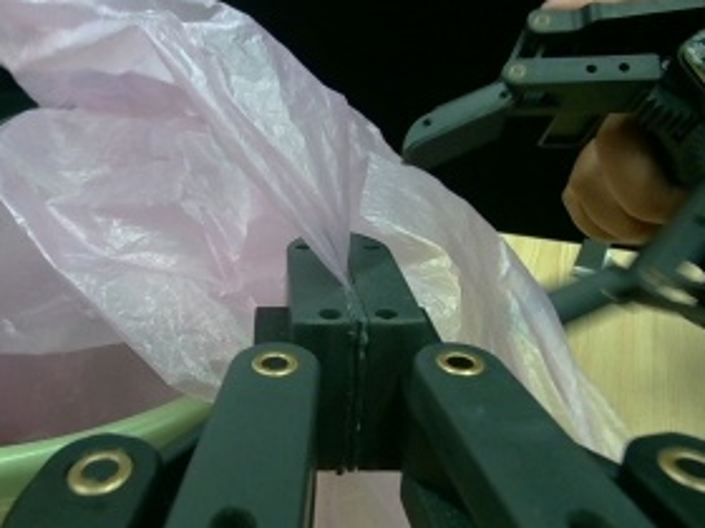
Prompt: Please report the distance between the lens and the spot at 688,147. (Unit: centimeters)
Response: 19.5 centimeters

Prompt: The spot at 668,368 or the spot at 479,398: which one is farther away from the camera?
Response: the spot at 668,368

Prompt: how far away is the spot at 104,491 from the camera in this shot
(Unit: centimeters)
Response: 5.3 centimeters

